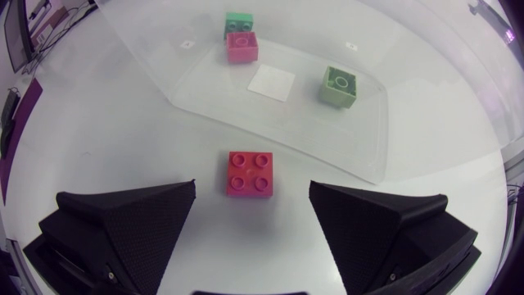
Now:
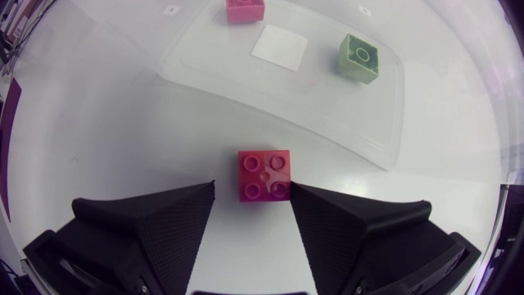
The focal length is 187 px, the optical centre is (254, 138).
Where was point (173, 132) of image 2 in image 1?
[178, 148]
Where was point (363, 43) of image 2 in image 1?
[343, 73]
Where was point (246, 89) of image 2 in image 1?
[241, 116]
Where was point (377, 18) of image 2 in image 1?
[361, 52]
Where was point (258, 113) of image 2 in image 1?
[250, 135]
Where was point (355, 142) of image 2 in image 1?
[340, 159]
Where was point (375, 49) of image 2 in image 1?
[353, 76]
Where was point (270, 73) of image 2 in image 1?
[262, 103]
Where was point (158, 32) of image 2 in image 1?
[171, 68]
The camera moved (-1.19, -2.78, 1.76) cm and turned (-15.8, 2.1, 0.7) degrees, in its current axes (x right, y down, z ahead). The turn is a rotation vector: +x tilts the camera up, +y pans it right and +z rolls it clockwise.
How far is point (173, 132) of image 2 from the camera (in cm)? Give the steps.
Match in image 1: (178, 148)
Lens distortion: too large to triangulate
Depth ≈ 13.1 cm
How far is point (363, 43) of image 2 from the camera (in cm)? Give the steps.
Match in image 1: (343, 73)
Lens distortion: too large to triangulate
Depth ≈ 12.5 cm
